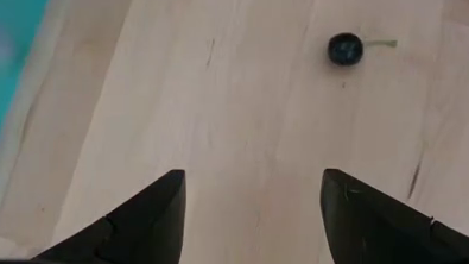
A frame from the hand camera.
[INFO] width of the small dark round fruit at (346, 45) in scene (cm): 2.4
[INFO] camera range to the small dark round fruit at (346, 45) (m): 0.275
